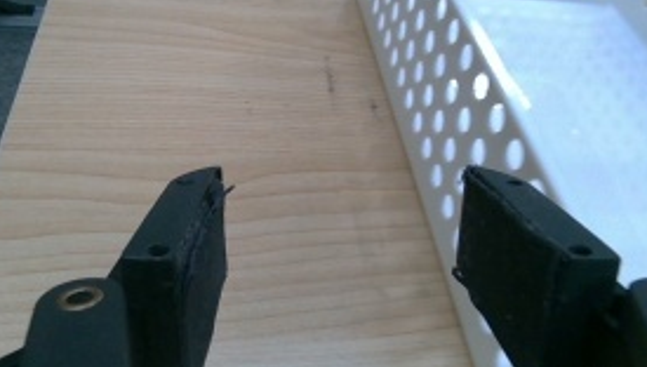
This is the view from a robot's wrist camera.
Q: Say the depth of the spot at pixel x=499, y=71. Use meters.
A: Around 0.16m.
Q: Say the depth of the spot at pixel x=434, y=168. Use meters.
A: Around 0.21m.
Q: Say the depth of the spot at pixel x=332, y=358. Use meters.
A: Around 0.17m.
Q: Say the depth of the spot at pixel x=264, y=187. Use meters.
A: Around 0.22m.
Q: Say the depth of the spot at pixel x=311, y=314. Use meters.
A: Around 0.18m.
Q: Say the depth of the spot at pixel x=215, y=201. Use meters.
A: Around 0.09m.
